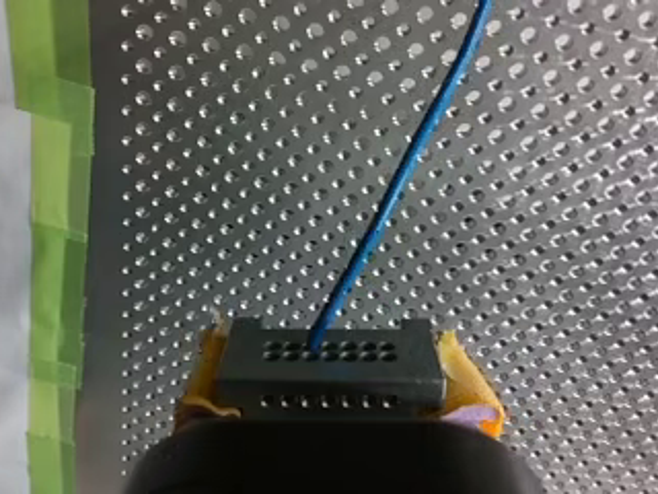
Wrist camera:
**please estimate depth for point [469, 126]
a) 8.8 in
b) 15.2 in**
b

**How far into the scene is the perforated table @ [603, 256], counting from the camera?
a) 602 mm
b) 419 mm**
b

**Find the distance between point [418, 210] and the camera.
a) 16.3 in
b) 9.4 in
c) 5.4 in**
a

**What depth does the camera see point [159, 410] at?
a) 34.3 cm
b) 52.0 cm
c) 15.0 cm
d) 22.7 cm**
b

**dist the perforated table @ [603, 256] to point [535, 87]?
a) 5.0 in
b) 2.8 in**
a

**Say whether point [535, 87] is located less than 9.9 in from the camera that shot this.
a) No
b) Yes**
a

